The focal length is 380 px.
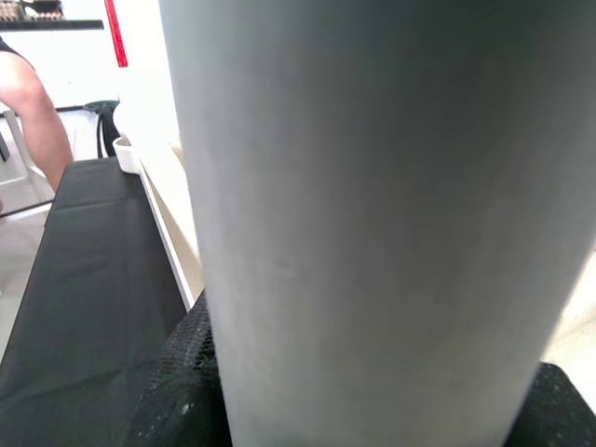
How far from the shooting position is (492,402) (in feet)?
0.195

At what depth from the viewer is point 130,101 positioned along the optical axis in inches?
18.56

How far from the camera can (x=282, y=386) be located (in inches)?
2.41

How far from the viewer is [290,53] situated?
0.036 metres

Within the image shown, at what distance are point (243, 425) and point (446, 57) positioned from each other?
0.198 ft

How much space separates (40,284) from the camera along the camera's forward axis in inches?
13.33

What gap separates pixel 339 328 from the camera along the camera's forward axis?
0.051 meters

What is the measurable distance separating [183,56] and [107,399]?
262 mm

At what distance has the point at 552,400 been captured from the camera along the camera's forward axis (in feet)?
0.211

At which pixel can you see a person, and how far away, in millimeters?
(36, 103), 1018 millimeters

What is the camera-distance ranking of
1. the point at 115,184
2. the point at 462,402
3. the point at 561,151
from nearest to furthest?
the point at 561,151, the point at 462,402, the point at 115,184

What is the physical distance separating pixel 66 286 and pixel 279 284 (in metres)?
0.348

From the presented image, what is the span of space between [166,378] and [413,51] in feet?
0.192

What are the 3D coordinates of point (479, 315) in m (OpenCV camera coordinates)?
(0.022, 0.012, 0.047)

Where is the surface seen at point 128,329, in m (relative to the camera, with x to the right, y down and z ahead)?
(-0.128, 0.081, 0.283)

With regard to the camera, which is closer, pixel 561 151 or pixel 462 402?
pixel 561 151

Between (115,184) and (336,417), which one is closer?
(336,417)

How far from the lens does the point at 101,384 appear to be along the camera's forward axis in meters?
0.249
